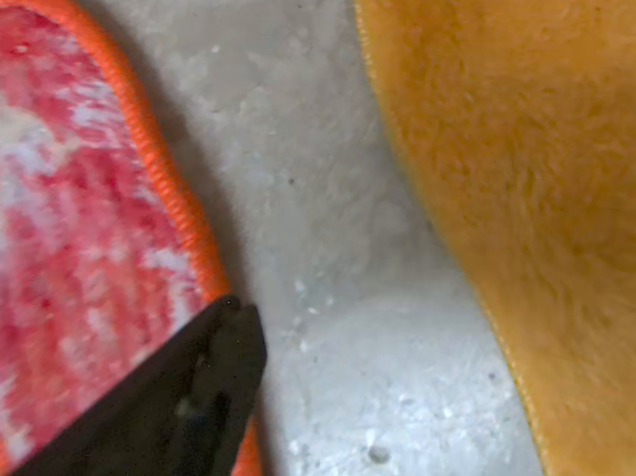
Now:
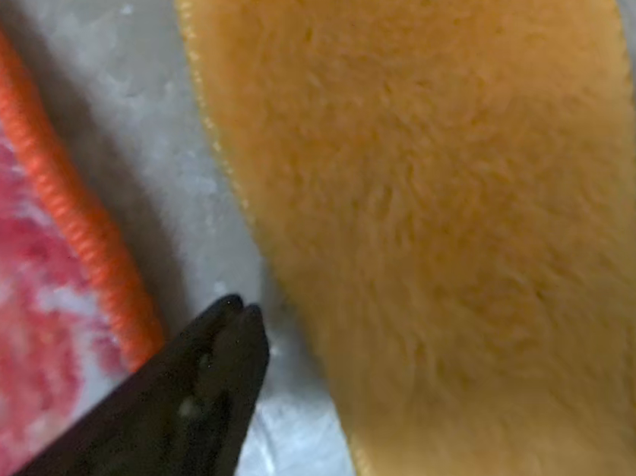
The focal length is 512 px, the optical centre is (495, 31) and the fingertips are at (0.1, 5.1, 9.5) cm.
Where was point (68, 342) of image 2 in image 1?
[165, 290]
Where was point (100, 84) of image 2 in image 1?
[194, 103]
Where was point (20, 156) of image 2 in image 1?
[140, 153]
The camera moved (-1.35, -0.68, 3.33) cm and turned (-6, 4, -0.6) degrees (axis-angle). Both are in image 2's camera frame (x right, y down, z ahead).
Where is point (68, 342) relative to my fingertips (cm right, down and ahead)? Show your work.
Same point in image 1: (165, 290)
Lens distortion: small
Corrected for the turn = (165, 290) rotated by (6, -4, 0.6) degrees = (127, 233)
Parallax in y = 233 - 342 = -109 px
Pixels from centre = 233 - 31 = 202 px
Depth = (focal length * move down - pixels from centre * move ahead) / parallax = (512 * (-0.68) - 202 * 3.33) / (-109) = (-348.16 - 672.66) / (-109) = -1020.82 / (-109) = 9.4 cm
Right of the camera: about -7.8 cm
Down from the camera: about 5.3 cm
From the fingertips = (right, down, depth) - fingertips = (-7.8, 5.3, 9.4) - (0.1, 5.1, 9.5) = (-7.9, 0.2, -0.1) cm
Between the fingers? no
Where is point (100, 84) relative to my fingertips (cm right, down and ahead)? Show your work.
Same point in image 1: (194, 103)
Lens distortion: small
Corrected for the turn = (194, 103) rotated by (6, -4, 0.6) degrees = (146, 47)
Parallax in x = 146 - 100 = 46 px
Pixels from centre = 146 - 495 = -349 px
Depth = (focal length * move right - pixels from centre * move ahead) / parallax = (512 * (-1.35) - (-349) * 3.33) / 46 = (-691.2 - (-1162.17)) / 46 = 470.97 / 46 = 10.2 cm
Right of the camera = (x - centre x) * depth / focal length = (100 - 495) * 10.2 / 512 = -7.9 cm
Down from the camera = (y - centre y) * depth / focal length = (84 - 31) * 10.2 / 512 = 1.1 cm
From the fingertips = (right, down, depth) - fingertips = (-7.9, 1.1, 10.2) - (0.1, 5.1, 9.5) = (-8.0, -4.0, 0.7) cm
Between the fingers? no
